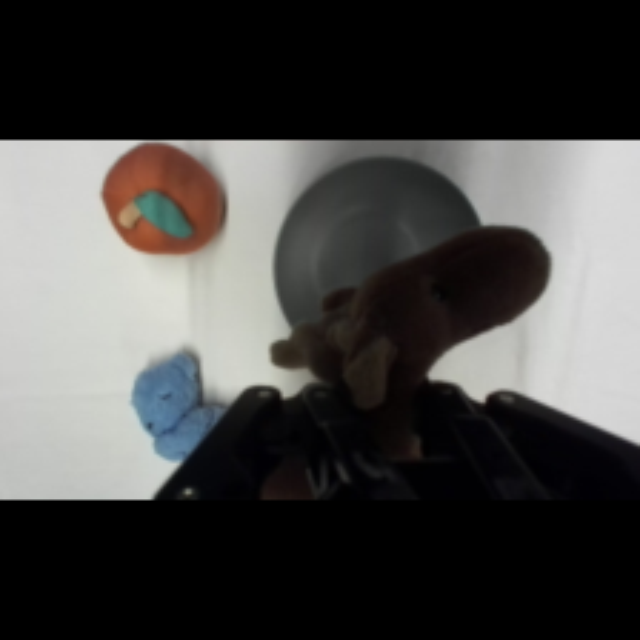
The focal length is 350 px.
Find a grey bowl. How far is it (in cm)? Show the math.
Position in the image: (370, 230)
Opposite edges: (276, 272), (441, 176)
Apparent span = sqrt((441 - 276)^2 + (272 - 176)^2) = 191 px
Actual span: about 17.1 cm
Depth = focal length * actual span / apparent span = 350 * 17.1 / 191 = 31.3 cm
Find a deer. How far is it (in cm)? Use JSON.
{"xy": [430, 318], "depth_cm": 11.8}
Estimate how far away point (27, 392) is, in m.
0.400
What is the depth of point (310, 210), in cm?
31.7
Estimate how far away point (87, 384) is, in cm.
39.3
